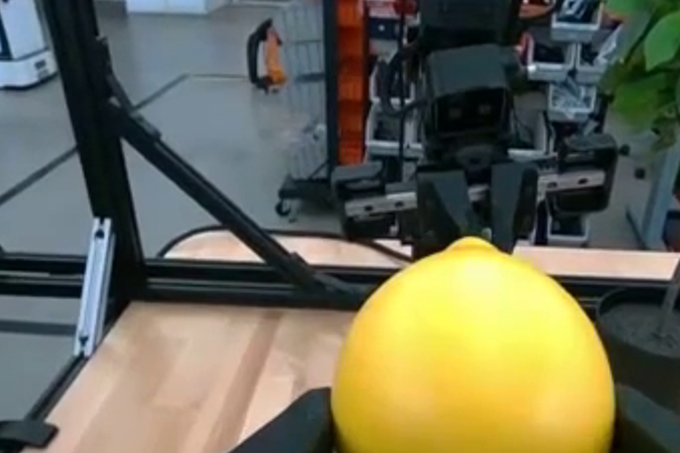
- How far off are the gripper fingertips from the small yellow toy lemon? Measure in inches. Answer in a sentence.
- From the fingertips, the distance to the small yellow toy lemon comes to 1.2in.
